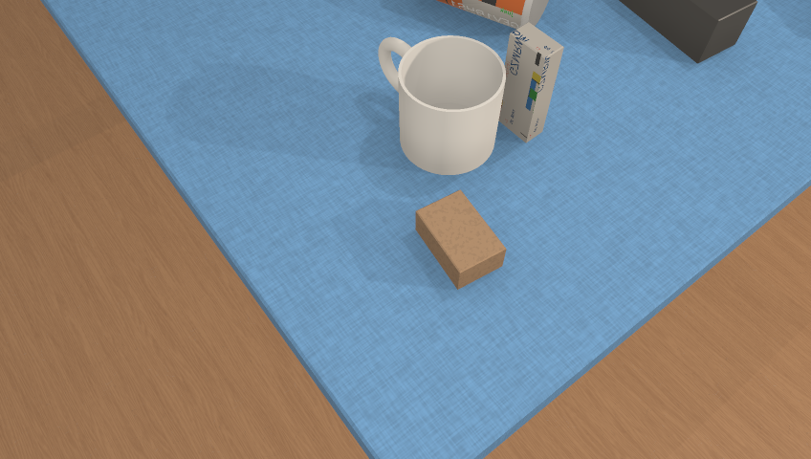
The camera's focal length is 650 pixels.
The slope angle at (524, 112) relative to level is 90°.
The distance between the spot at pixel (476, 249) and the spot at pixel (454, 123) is 8.6 cm.
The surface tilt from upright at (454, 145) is 0°.
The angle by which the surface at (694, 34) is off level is 90°.
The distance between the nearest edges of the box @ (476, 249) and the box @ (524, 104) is 8.1 cm.
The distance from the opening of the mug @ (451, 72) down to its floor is 6.6 cm.
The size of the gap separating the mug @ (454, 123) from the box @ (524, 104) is 0.6 cm.
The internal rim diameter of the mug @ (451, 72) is 7.0 cm.
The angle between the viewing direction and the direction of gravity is 33°.
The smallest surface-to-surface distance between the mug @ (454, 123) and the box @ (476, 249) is 3.0 cm.
